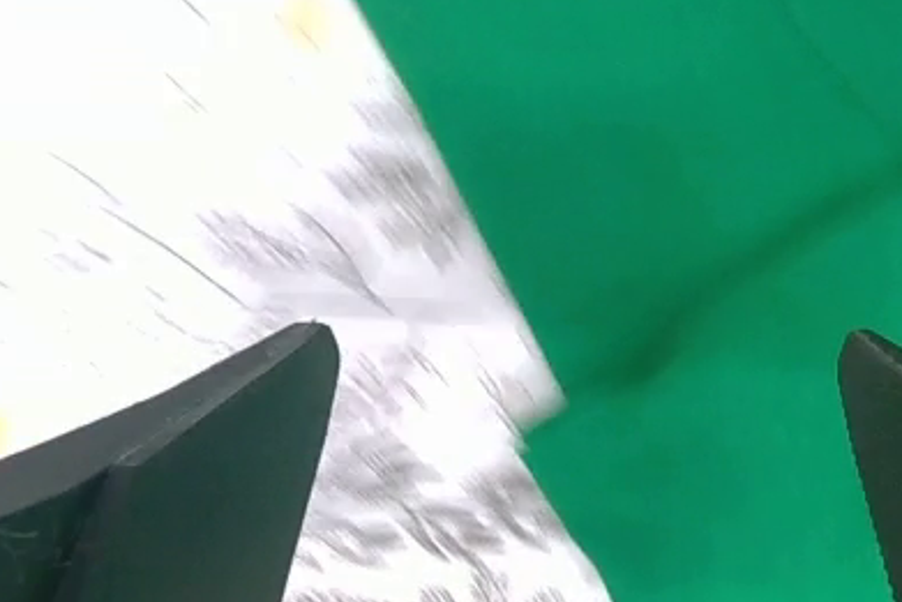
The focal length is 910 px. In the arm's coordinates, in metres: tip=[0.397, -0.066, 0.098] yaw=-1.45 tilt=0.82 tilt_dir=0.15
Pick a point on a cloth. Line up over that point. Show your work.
Cloth: at (153, 153)
Where the gripper would land: (594, 298)
Offset right in the picture: about -0.115 m
Offset up in the picture: about 0.036 m
Picture right, in the arm's axes = (cos(yaw), sin(yaw)) = (cos(-1.45), sin(-1.45)) = (0.121, -0.993)
Picture up, in the arm's axes = (-sin(yaw), cos(yaw)) = (0.993, 0.121)
Move = offset right * picture right + offset up * picture up = -0.115 * (0.121, -0.993) + 0.036 * (0.993, 0.121) = (0.022, 0.119) m
New position = tip + move = (0.397, -0.066) + (0.022, 0.119) = (0.419, 0.053) m
Distance to move = sqrt(0.022^2 + 0.119^2) = 0.121 m
Already lined up (within 0.02 m)? 0.121 >= 0.02, so no
